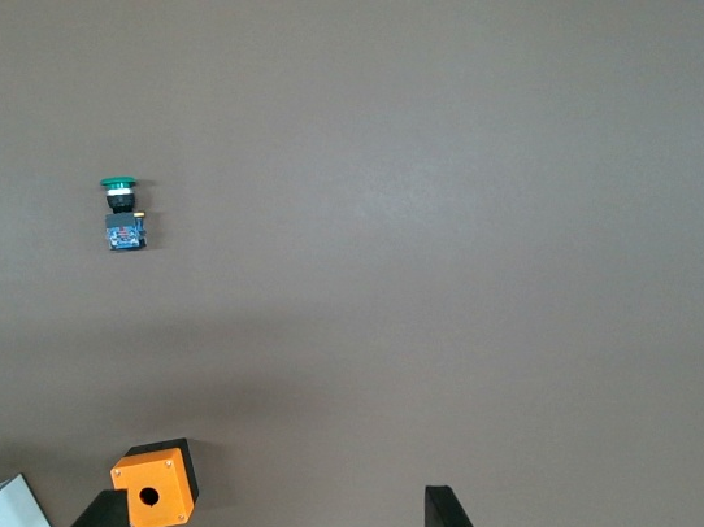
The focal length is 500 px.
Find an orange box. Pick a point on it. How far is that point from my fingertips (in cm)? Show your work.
Where the fingertips would meet: pixel (277, 496), depth ≈ 16.4 cm
Orange box: pixel (156, 474), depth ≈ 55.6 cm
Ahead = object depth - fingertip depth = 55.6 - 16.4 = 39.2 cm
Right of the fingertips ≈ -16.1 cm
Down from the fingertips ≈ 11.9 cm
Total distance = √(ahead² + right² + down²) = √(39.2² + (-16.1)² + 11.9²) = 44.0 cm
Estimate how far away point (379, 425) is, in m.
0.613
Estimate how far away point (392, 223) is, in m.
0.579
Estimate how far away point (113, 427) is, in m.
0.614
